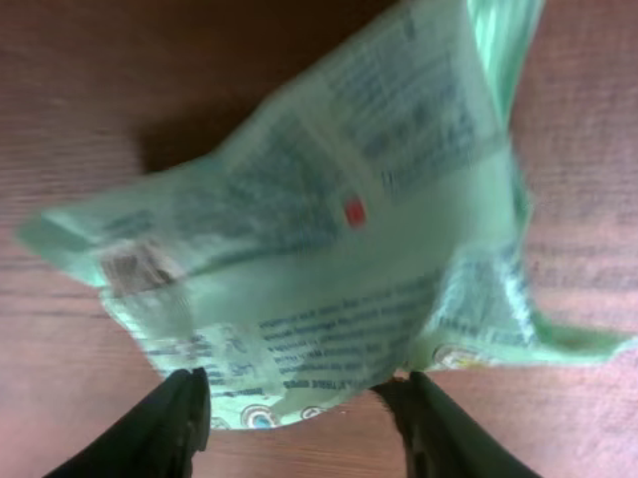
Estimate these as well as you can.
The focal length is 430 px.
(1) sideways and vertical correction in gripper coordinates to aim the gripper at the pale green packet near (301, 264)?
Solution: It's 0.2cm to the right and 2.7cm up.
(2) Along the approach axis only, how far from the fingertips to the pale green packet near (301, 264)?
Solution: Looks like 1.1cm.
